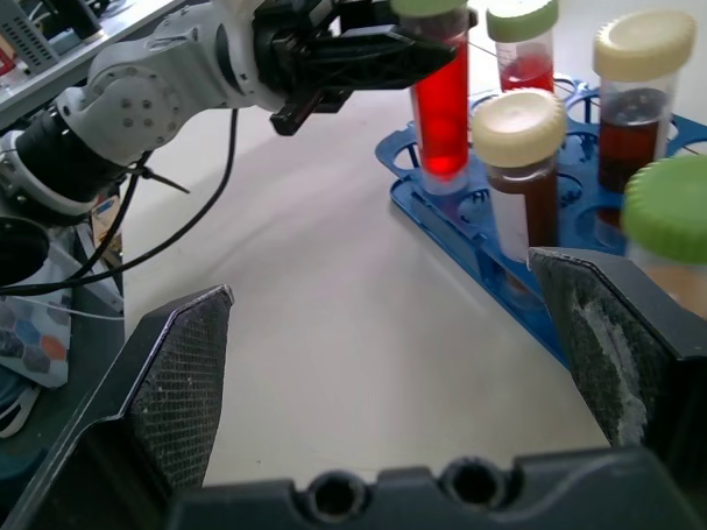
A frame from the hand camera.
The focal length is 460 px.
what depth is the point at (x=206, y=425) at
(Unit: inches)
Approx. 3 inches.

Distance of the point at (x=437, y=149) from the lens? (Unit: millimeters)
Approx. 247 millimeters.

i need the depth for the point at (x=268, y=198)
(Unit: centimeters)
Approx. 39 centimeters.

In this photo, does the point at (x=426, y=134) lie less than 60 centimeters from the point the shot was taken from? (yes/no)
Yes.

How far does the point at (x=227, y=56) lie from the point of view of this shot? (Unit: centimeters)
Approx. 24 centimeters.

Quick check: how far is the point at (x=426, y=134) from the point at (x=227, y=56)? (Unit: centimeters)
Approx. 11 centimeters.

